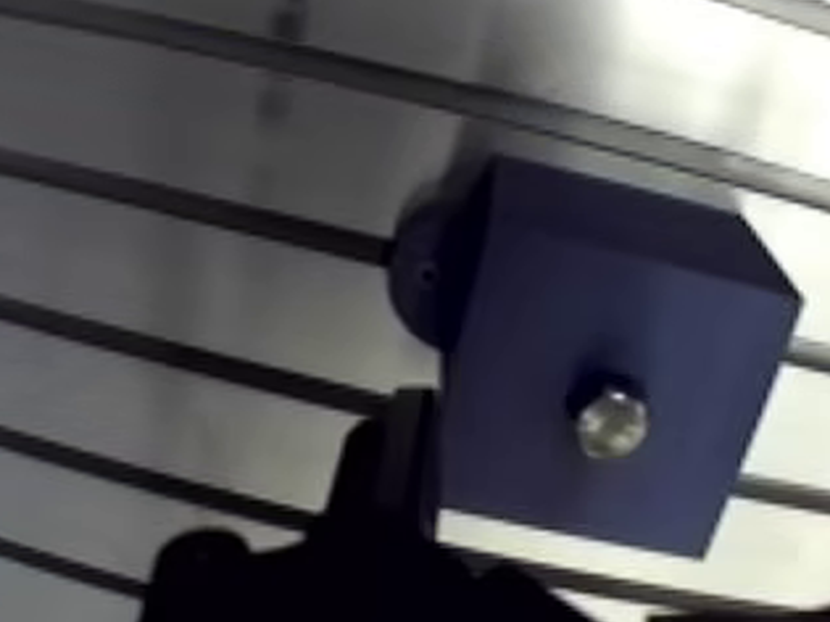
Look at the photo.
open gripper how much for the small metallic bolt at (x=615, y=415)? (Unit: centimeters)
1.7 cm
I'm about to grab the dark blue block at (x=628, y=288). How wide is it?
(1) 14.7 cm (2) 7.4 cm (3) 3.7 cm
2
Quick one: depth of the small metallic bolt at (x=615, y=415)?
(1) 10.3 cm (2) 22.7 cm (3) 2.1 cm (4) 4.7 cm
2
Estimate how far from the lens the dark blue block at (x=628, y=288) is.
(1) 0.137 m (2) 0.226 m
2
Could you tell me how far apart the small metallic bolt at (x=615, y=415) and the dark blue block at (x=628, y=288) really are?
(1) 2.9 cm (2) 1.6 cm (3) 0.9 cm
1
